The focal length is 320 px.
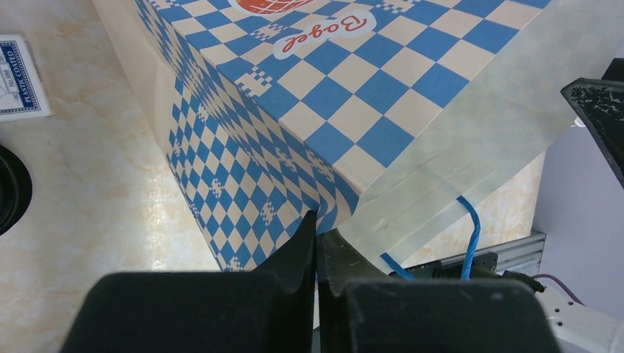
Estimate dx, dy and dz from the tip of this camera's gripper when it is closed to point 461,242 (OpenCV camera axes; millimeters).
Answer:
(288, 113, 485)

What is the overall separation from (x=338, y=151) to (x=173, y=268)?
334 millimetres

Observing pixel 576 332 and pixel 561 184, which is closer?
pixel 576 332

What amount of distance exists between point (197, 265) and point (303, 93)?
321 millimetres

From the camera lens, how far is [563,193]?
0.763 m

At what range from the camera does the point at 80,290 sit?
32.4 cm

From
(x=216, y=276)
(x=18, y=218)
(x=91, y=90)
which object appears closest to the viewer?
(x=216, y=276)

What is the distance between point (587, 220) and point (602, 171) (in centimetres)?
11.5

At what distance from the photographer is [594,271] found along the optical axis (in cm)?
71.6

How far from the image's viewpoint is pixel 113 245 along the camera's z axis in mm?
332

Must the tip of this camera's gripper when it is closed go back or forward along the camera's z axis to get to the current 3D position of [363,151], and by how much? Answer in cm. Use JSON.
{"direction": "back", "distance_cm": 4.6}

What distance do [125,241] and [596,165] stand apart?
91.2 centimetres

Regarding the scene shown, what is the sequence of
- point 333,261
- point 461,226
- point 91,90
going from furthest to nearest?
point 461,226 > point 91,90 > point 333,261

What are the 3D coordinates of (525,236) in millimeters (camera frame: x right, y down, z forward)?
(501, 144, 759)

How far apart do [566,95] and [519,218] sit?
62.8cm

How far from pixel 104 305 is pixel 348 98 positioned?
0.101 m

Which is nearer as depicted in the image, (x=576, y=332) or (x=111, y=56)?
(x=111, y=56)

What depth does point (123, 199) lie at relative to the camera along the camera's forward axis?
32.8cm

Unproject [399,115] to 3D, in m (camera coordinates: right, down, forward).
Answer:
(0.028, -0.021, 0.108)

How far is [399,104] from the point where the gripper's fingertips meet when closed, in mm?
65

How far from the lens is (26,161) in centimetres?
28.4

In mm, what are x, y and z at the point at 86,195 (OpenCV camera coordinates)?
(-228, 18, 311)

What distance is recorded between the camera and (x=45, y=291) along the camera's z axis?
1.015 ft

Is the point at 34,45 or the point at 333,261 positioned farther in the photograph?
the point at 34,45

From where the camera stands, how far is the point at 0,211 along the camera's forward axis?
241 mm

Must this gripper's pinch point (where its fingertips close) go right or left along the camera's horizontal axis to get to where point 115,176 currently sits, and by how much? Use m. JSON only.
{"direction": "left", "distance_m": 0.205}

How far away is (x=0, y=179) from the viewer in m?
0.243
